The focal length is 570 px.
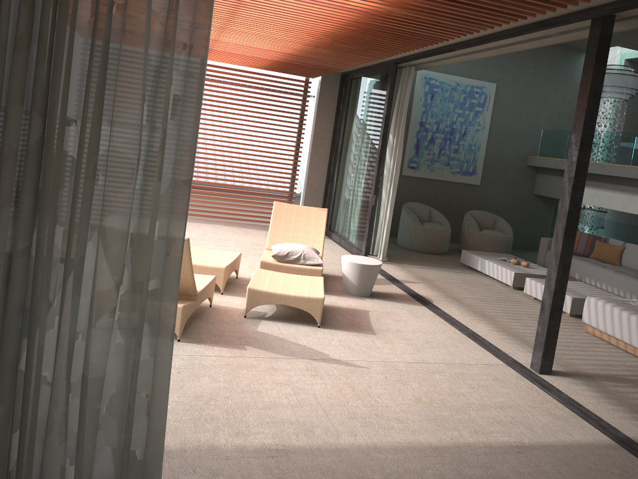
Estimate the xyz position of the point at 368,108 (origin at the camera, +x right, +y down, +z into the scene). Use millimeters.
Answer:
(783, -2052, 8840)

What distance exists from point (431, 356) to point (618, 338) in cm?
225

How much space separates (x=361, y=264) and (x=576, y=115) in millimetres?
2737

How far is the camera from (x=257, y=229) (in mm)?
10035

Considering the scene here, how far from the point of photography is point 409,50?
6154mm

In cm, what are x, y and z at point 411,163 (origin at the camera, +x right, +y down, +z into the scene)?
(180, -148, 1102)

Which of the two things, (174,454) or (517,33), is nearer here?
(174,454)

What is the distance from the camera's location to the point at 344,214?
31.3 ft

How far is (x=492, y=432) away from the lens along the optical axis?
12.2ft

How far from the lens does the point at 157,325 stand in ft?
6.58

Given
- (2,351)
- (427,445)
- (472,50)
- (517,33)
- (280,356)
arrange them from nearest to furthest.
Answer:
(2,351) < (427,445) < (280,356) < (517,33) < (472,50)

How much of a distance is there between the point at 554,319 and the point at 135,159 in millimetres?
3983

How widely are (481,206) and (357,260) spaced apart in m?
5.94

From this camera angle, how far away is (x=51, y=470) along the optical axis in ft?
6.37

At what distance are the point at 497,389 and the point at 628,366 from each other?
177cm

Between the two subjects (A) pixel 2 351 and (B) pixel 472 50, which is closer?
(A) pixel 2 351

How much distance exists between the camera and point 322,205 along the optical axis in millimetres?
10753

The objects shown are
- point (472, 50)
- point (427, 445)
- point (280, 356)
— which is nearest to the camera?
point (427, 445)

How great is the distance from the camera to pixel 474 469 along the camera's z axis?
3.26 m

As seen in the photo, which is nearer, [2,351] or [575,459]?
[2,351]

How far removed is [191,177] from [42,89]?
0.51m

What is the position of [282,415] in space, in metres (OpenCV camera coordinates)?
(-0.22, 1.05, 3.55)

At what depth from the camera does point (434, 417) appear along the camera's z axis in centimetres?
381
